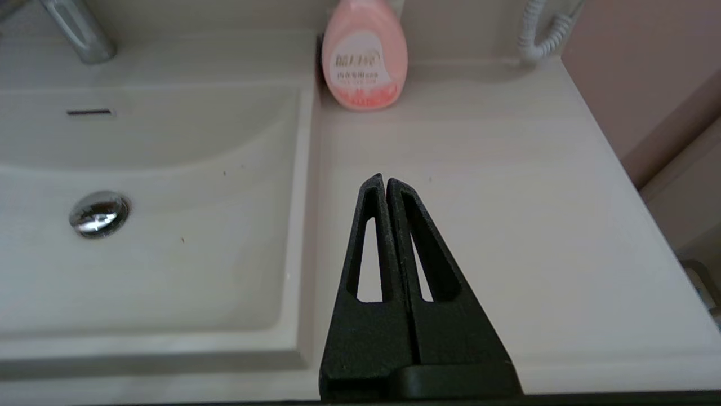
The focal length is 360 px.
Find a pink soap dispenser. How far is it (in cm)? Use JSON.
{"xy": [364, 41], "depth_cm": 40.6}
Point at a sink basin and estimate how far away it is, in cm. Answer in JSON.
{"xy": [171, 296], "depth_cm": 39.0}
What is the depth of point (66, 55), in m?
0.493
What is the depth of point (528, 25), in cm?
43.7
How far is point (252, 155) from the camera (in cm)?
48.1
